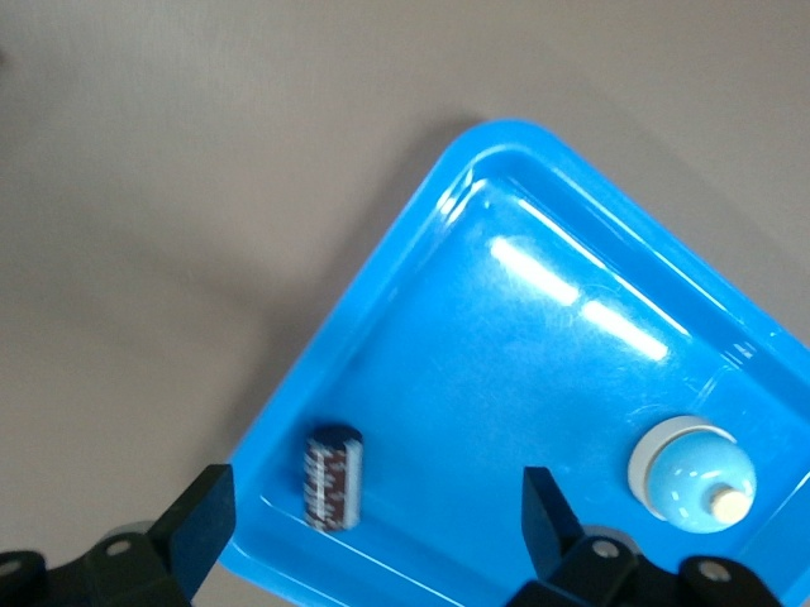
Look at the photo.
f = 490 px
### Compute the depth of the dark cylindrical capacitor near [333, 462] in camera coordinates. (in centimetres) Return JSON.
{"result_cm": 24.0}

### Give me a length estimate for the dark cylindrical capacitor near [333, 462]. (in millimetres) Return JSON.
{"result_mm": 52}

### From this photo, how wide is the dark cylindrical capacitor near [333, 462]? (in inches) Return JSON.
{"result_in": 1.0}

